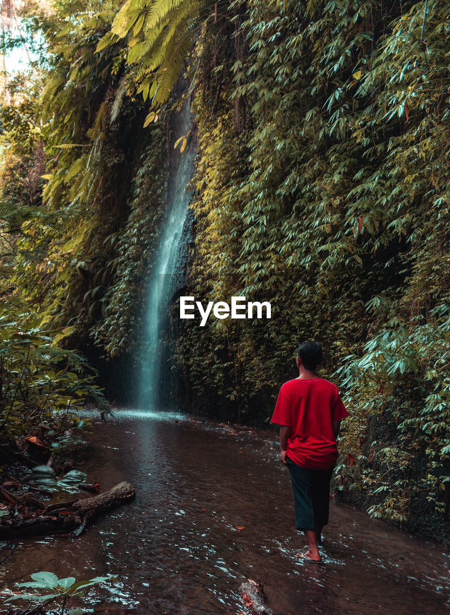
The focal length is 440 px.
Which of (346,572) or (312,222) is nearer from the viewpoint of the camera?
(346,572)

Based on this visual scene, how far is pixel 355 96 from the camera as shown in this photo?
223 inches

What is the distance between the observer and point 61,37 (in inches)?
487

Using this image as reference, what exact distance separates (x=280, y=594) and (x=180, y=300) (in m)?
7.22

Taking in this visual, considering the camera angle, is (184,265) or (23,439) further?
(184,265)

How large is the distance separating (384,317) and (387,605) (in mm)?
3407

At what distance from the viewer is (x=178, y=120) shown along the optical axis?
11281mm

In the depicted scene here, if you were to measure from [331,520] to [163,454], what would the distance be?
93.4 inches

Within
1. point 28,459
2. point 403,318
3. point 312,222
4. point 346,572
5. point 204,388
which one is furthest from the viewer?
point 204,388

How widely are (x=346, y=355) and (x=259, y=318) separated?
1.97 metres

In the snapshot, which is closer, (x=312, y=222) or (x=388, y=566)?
(x=388, y=566)

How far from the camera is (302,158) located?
6559 mm

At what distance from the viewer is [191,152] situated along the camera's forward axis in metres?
10.4

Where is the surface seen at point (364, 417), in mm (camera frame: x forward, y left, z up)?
(4113, -1319, -1036)

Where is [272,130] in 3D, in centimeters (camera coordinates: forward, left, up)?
(660, -71, 267)

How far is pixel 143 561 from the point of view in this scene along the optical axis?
2629mm

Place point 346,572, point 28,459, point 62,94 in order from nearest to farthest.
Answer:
point 346,572 < point 28,459 < point 62,94

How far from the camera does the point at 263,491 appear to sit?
4230mm

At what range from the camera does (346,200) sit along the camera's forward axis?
18.9 ft

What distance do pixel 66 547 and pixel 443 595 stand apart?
2253mm

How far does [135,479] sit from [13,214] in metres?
3.08

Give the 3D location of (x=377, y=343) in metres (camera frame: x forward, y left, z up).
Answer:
(3.86, -1.35, -0.32)

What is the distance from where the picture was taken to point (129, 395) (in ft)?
34.5
